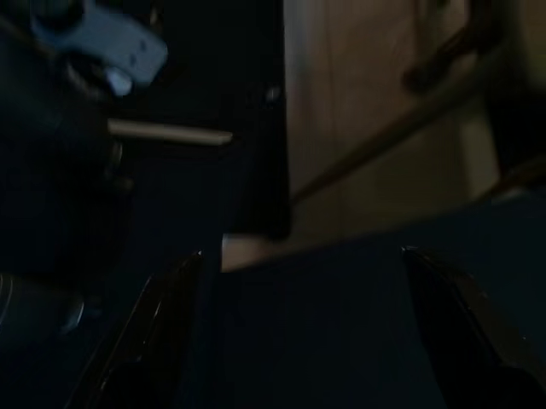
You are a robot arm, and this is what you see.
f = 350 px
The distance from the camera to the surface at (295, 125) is 111.7 centimeters.
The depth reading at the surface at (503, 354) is 6.4 centimeters.
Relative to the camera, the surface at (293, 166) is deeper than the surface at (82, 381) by 101.8 centimeters.
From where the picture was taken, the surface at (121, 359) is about 6.8 centimeters away.
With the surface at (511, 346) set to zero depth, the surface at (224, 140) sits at 93.5 centimeters.
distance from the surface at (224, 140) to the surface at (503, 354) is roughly 97.5 centimeters
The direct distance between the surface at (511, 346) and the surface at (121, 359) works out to 7.5 centimeters.
